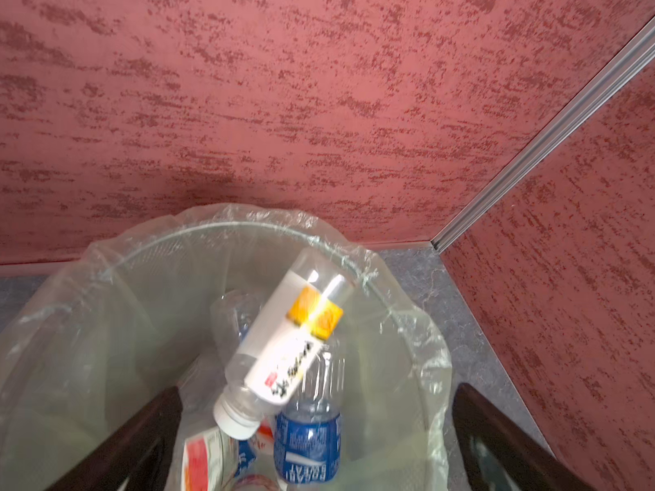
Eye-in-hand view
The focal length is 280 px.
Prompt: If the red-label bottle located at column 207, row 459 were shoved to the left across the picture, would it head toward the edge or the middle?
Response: the edge

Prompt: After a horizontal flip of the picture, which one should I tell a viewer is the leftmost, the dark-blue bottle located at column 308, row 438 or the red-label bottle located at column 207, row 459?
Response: the dark-blue bottle

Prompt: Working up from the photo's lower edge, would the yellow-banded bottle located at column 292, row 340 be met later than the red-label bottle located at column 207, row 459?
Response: yes

